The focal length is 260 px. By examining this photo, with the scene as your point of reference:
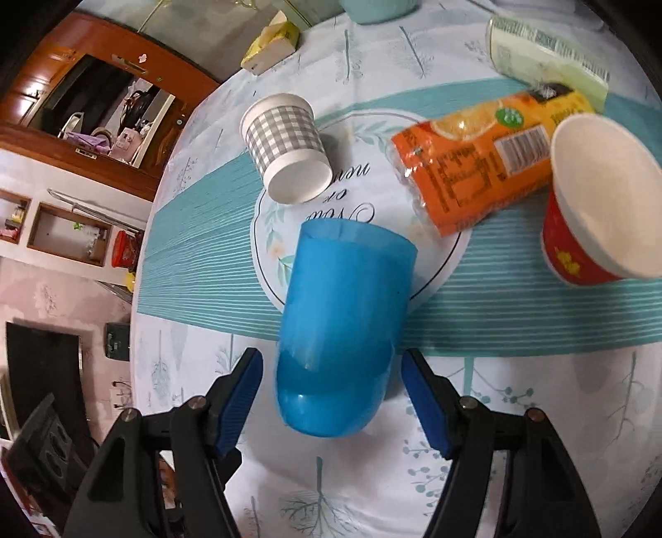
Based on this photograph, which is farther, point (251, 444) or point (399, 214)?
point (251, 444)

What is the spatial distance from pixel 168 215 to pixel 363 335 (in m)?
0.46

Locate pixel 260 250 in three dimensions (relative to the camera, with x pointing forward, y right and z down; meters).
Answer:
(0.230, -0.067, -0.032)

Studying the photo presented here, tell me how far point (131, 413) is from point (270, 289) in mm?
159

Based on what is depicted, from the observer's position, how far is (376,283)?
10.5cm

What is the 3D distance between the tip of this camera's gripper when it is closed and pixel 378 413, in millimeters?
58

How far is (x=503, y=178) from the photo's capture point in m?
0.09

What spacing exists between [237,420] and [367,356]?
0.06m

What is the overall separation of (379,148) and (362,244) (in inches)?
4.86

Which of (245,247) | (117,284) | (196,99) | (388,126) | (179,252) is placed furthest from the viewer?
(117,284)

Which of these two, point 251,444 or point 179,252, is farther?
point 179,252

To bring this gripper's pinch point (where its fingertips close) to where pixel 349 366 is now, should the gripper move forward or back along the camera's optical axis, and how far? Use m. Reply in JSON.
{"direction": "back", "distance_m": 0.026}

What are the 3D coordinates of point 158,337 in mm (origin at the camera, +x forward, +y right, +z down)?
(336, -282, 85)

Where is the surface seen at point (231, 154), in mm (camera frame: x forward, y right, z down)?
(305, -142, -185)

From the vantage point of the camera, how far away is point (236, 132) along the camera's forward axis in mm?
317

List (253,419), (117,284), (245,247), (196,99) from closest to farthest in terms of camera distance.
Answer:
(253,419) → (245,247) → (196,99) → (117,284)

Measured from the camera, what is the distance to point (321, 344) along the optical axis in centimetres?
10.4

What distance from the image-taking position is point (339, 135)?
0.20 meters

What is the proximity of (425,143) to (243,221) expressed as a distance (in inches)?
8.12

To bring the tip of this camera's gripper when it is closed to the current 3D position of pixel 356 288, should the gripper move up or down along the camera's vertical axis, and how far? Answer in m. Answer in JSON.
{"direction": "up", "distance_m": 0.035}

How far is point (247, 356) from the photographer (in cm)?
10.7

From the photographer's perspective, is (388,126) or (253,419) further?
(253,419)

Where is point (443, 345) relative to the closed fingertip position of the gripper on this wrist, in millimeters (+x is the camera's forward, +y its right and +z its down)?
(7, 64, -1)

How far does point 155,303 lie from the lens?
0.36 meters

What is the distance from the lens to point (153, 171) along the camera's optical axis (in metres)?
1.01

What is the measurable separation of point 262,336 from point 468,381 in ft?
0.54

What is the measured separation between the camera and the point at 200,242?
0.29 meters
